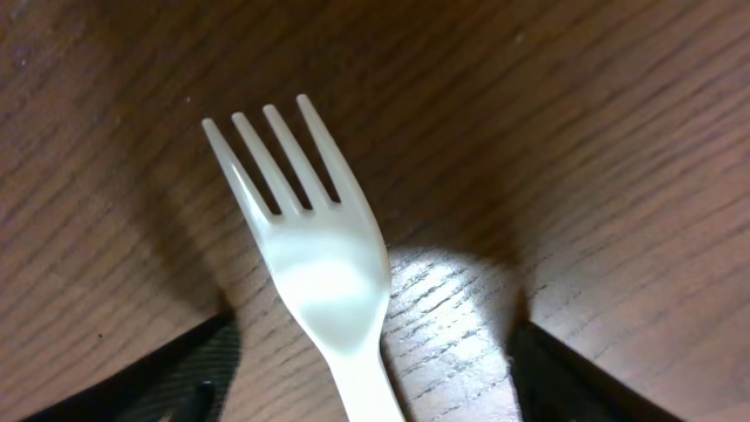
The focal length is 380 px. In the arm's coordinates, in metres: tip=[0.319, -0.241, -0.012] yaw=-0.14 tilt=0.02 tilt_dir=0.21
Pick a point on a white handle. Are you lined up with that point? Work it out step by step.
White handle: at (360, 376)
Spot straight below the gripper: (370, 348)
Error right in the image ≈ -0.002 m
Error up in the image ≈ -0.007 m
Image right, in the arm's axes = (cos(yaw), sin(yaw)) = (cos(-0.14), sin(-0.14)) = (0.990, -0.140)
Image up, in the arm's axes = (-sin(yaw), cos(yaw)) = (0.140, 0.990)
Move = error right × image right + error up × image up = -0.002 × (0.990, -0.140) + (-0.007) × (0.140, 0.990) = (-0.003, -0.007) m
New position = tip + move = (0.319, -0.241) + (-0.003, -0.007) = (0.316, -0.248) m
Length of the move = √((-0.003)² + (-0.007)²) = 0.008 m
Lined up (within 0.02 m)? 0.008 < 0.02, so yes
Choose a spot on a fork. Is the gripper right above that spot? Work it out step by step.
Fork: at (321, 246)
Spot straight below the gripper: (370, 348)
Error right in the image ≈ -0.010 m
Error up in the image ≈ 0.031 m
Image right, in the arm's axes = (cos(yaw), sin(yaw)) = (cos(-0.14), sin(-0.14)) = (0.990, -0.140)
Image up, in the arm's axes = (-sin(yaw), cos(yaw)) = (0.140, 0.990)
Move = error right × image right + error up × image up = -0.010 × (0.990, -0.140) + 0.031 × (0.140, 0.990) = (-0.006, 0.032) m
New position = tip + move = (0.319, -0.241) + (-0.006, 0.032) = (0.313, -0.209) m
Length of the move = √((-0.006)² + 0.032²) = 0.033 m
Lined up (within 0.02 m)? 0.033 ≥ 0.02, so no
